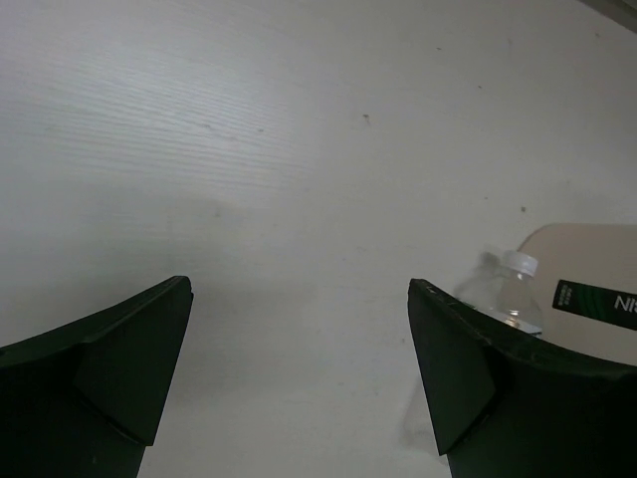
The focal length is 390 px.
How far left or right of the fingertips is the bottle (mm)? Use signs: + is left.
-173
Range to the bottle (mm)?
344
